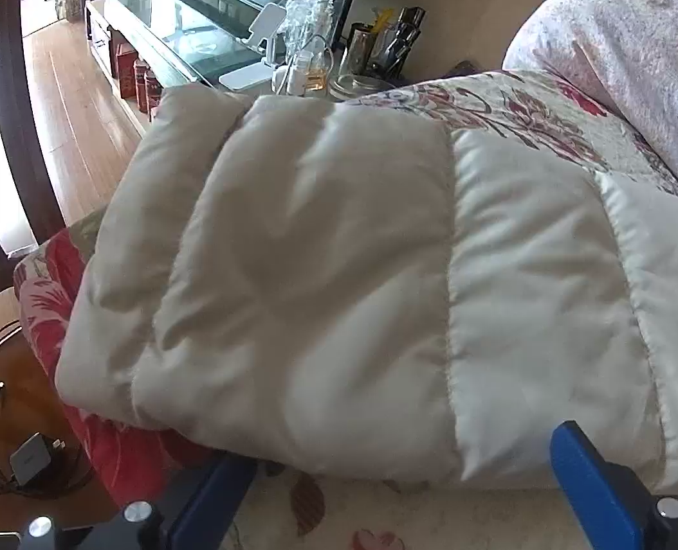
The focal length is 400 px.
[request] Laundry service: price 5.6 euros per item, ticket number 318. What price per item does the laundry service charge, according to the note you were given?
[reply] The laundry service charges 5.6 euros per item.
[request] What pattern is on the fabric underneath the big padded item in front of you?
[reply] Floral print
[request] what depth is the point at <628, 190> at
Report lengths in millimetres.
[reply] 185
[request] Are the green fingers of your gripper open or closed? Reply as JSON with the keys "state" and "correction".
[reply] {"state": "open", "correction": "The gripper fingers are blue, not green."}
[request] Report the depth value at the beige puffer coat seen at <383, 303>. Report lengths in millimetres.
[reply] 127
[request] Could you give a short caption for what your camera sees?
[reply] Folded quilted item on a bed-like surface
